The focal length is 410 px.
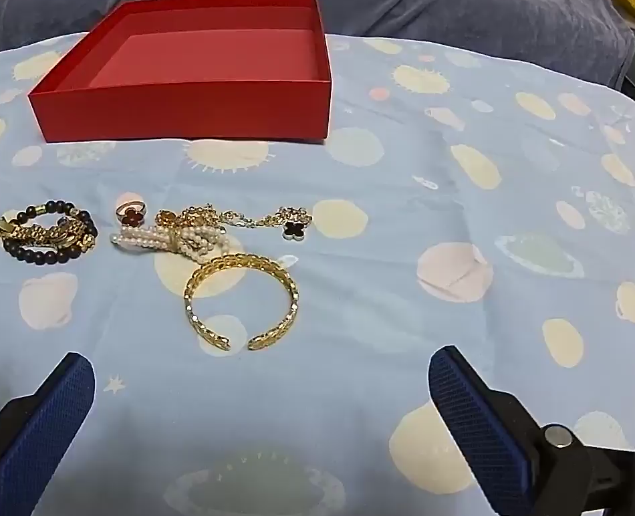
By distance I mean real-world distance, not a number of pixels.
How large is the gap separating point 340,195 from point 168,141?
138mm

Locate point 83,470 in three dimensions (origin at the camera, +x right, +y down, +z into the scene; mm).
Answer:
(-100, 98, 144)

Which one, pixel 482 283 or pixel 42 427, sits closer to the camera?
pixel 42 427

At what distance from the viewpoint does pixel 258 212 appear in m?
0.255

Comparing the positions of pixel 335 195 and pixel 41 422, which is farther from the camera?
pixel 335 195

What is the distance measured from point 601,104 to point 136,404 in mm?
603

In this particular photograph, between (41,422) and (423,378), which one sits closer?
(41,422)

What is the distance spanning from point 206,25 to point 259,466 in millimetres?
469

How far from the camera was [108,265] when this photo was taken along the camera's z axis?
0.708ft

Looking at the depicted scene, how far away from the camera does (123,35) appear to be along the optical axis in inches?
16.02

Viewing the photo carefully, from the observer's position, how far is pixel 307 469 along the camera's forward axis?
0.163 metres

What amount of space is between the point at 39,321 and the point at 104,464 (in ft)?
0.297

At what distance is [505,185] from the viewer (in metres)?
0.300

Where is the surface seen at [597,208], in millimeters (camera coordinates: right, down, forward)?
(249, -38, 299)

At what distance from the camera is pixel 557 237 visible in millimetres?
270

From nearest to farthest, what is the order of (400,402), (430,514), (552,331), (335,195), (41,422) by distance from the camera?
(41,422) < (430,514) < (400,402) < (552,331) < (335,195)

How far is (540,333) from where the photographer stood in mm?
218

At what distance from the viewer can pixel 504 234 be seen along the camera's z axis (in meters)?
0.264

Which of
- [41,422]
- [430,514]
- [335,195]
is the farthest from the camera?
[335,195]

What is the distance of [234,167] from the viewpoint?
0.279 metres

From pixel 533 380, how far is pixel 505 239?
0.333 ft

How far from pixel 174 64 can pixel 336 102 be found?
7.02 inches

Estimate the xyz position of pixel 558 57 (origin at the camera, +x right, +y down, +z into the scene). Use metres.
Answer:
(0.636, -0.485, 0.829)
